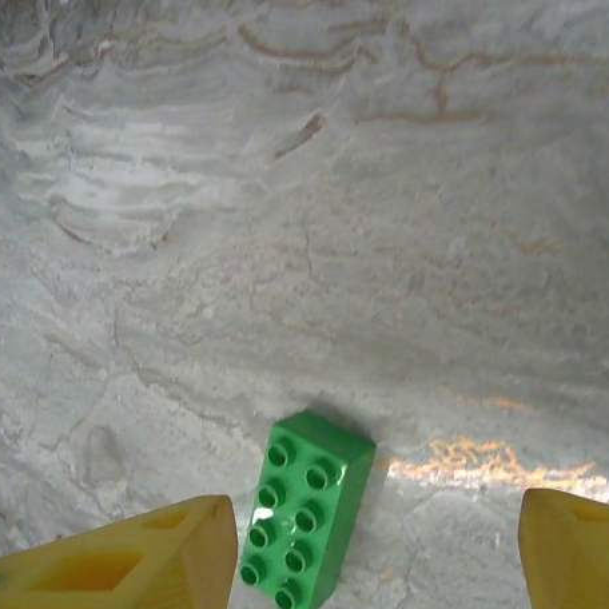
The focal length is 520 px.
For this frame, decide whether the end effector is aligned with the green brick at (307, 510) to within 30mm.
Nope.
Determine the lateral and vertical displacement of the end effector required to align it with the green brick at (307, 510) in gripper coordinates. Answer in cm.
Left: 2.2cm, then down: 5.5cm.
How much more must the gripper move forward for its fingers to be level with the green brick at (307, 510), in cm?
5.7cm.
